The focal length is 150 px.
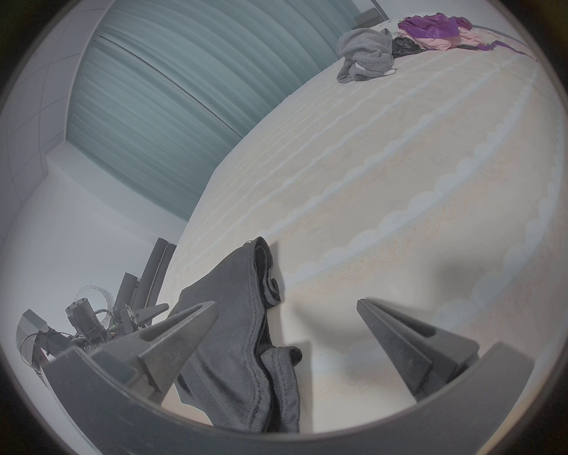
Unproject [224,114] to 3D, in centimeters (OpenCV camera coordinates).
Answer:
(-56.8, -109.1, 120.7)

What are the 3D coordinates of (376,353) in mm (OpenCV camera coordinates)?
(57, 78, 69)

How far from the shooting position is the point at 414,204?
9.7 cm

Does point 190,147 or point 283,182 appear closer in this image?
point 283,182

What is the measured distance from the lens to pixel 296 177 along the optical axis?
23.0 cm

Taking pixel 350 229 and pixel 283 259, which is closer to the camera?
pixel 350 229

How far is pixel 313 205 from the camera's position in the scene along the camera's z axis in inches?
6.94

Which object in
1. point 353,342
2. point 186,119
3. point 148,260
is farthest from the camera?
point 148,260

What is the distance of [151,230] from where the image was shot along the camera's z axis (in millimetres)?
1721

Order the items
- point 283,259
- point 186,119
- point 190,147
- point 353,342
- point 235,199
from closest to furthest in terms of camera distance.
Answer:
point 353,342
point 283,259
point 235,199
point 186,119
point 190,147

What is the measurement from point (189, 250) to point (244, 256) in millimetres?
430

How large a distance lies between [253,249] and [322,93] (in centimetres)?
54.7

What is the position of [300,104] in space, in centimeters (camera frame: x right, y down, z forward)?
(6.4, -48.5, 49.9)

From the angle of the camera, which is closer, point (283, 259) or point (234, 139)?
point (283, 259)

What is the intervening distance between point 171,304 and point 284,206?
46.8 cm

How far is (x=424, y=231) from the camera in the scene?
3.32 inches

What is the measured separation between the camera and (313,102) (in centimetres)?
39.8

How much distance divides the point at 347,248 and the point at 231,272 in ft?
0.441

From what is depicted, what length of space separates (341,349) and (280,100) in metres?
1.660

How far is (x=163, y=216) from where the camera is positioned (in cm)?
194.5

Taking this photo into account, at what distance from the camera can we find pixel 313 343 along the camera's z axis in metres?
0.098

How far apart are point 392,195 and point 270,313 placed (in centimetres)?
15.6

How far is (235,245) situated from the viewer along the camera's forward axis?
0.260m
